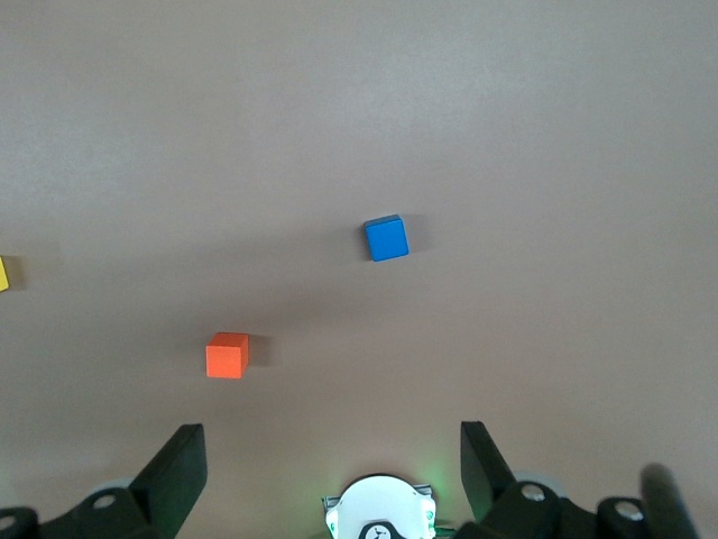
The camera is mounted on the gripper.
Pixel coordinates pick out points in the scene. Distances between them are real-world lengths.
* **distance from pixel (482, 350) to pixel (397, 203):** 26.5 centimetres.
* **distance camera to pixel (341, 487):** 73.7 centimetres.
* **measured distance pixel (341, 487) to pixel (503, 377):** 33.1 centimetres.
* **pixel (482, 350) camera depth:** 67.2 centimetres.
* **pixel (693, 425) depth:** 71.0 centimetres.
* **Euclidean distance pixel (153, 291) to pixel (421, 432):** 47.5 centimetres.
